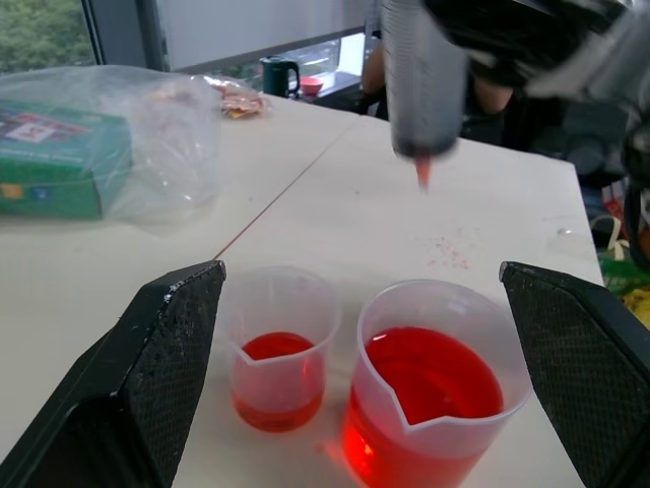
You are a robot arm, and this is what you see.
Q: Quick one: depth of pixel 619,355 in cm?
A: 6.3 centimetres
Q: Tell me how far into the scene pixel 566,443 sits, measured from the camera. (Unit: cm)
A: 7.3 centimetres
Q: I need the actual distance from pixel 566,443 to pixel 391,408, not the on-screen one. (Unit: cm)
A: 11.7 centimetres
